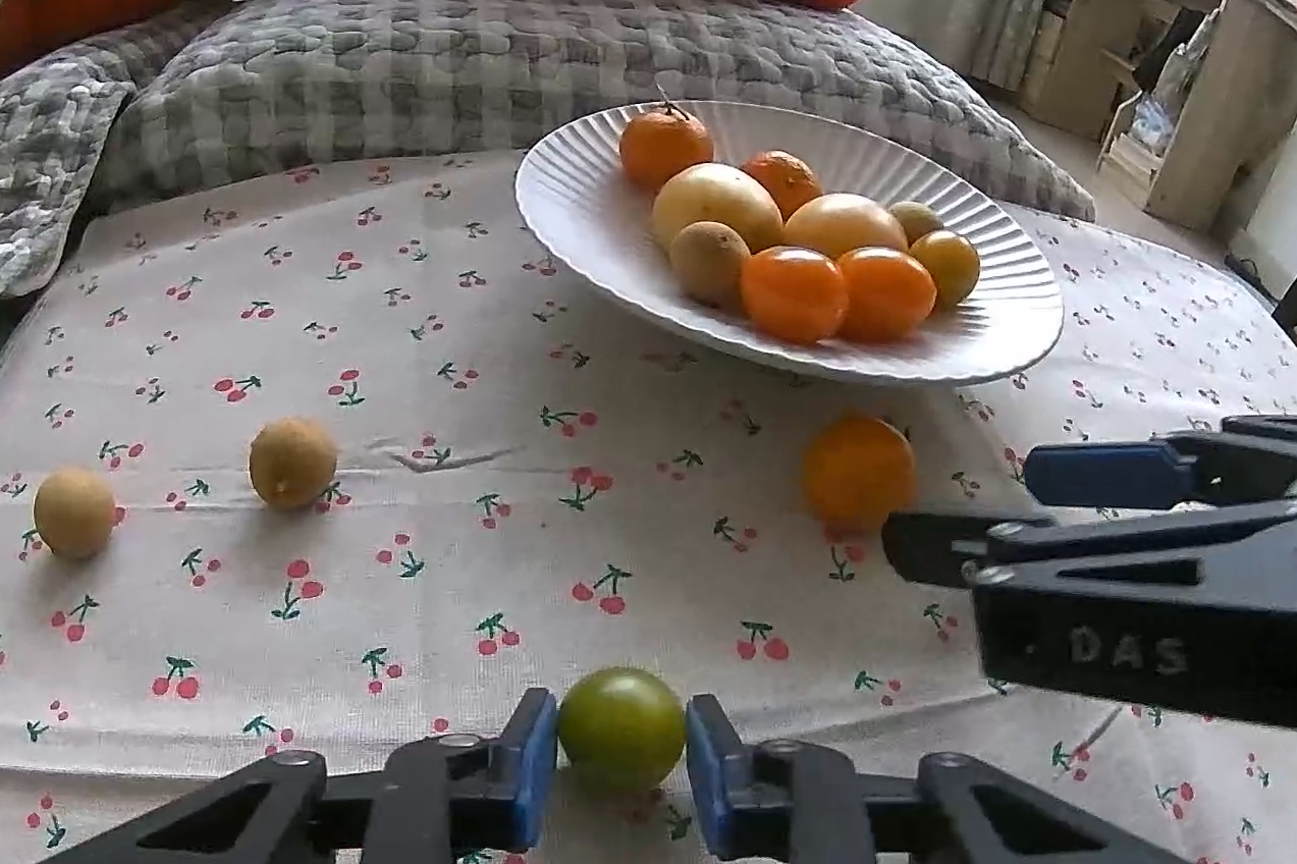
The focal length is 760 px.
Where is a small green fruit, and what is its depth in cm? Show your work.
Location: (623, 725)
Endpoints: (622, 666), (622, 793)
Size in pixels = 793 - 666 = 127 px
Real size ≈ 2.6 cm
Distance = focal length * real size / size in pixels = 760 * 2.6 / 127 = 15.6 cm
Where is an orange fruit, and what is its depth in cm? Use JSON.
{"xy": [859, 473], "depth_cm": 20.9}
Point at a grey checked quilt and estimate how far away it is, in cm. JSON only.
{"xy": [398, 73], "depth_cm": 31.8}
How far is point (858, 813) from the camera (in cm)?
8.1
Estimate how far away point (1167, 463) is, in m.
0.16
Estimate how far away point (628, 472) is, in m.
0.23
